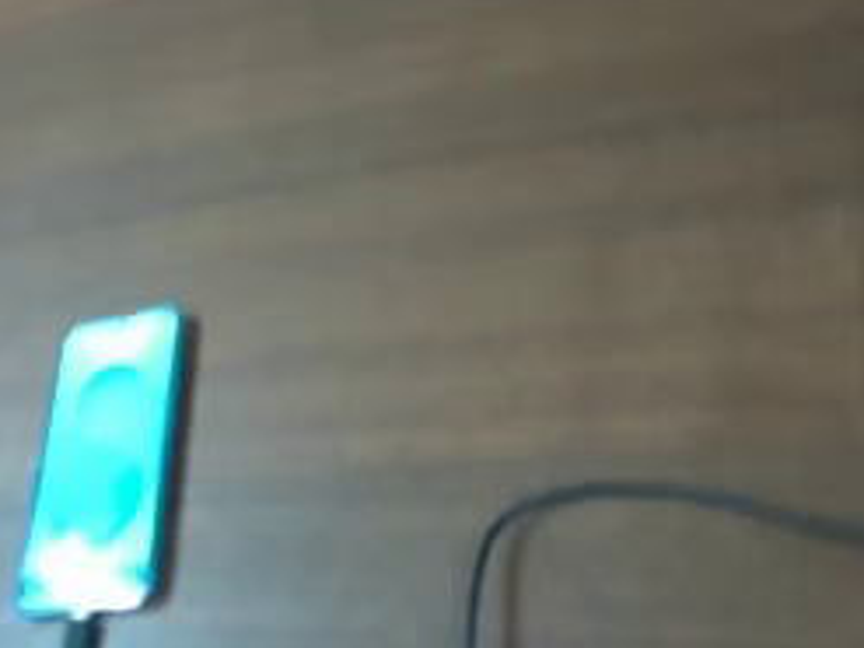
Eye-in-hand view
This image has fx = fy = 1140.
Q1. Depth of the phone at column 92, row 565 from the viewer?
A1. 19.3 inches

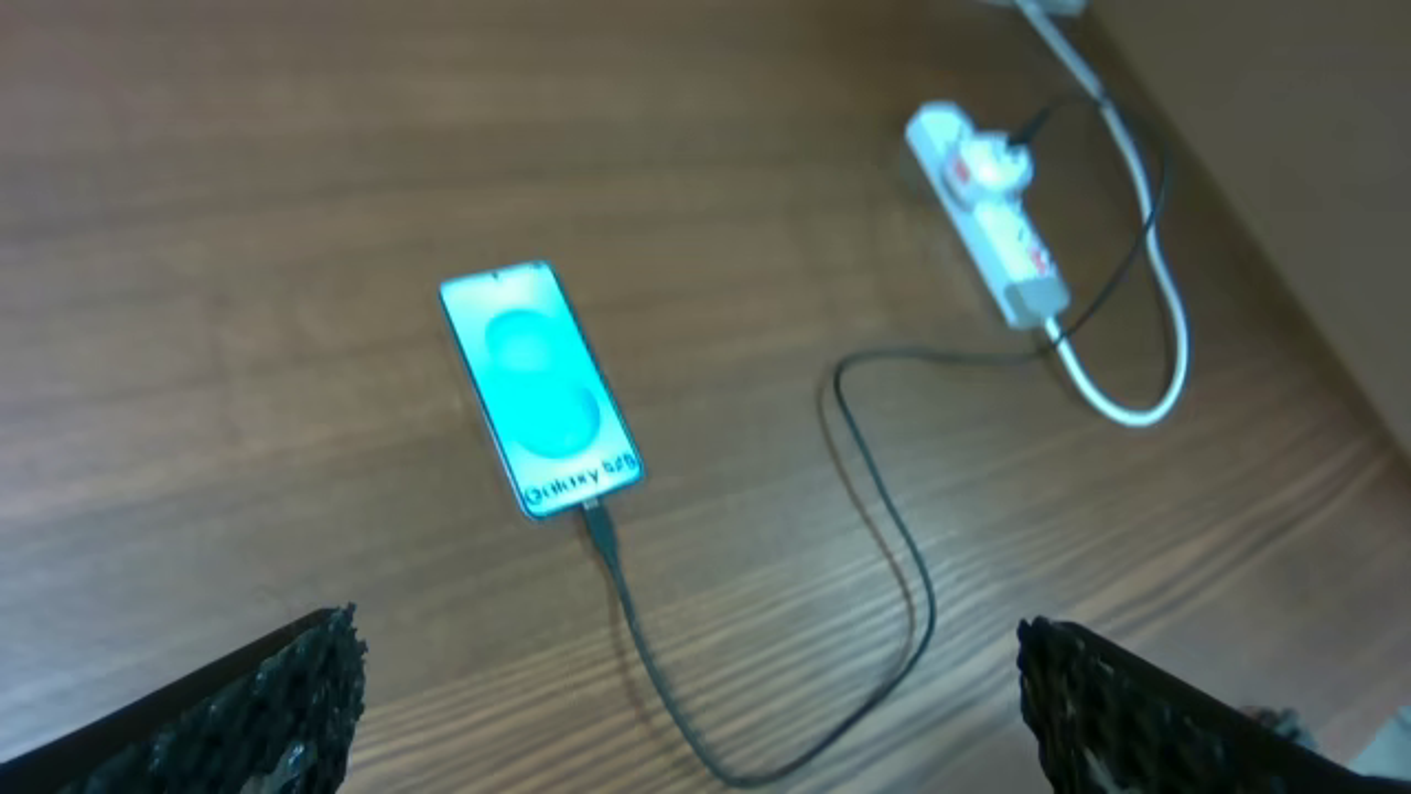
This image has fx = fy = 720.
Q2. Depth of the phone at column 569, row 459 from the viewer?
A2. 15.1 inches

